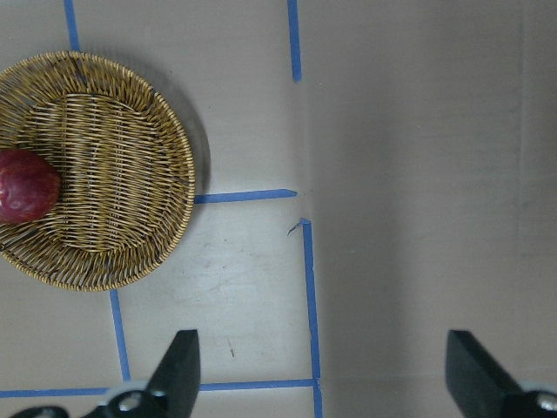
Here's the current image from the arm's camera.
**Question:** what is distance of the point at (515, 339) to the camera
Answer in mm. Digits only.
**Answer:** 475

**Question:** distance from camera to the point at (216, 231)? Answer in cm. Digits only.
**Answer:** 46.7

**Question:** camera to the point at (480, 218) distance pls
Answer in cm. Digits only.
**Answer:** 45.2

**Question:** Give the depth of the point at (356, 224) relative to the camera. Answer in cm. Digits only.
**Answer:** 45.8

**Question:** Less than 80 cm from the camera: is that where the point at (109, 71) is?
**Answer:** Yes

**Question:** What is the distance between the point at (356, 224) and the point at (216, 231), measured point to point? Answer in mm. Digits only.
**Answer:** 161

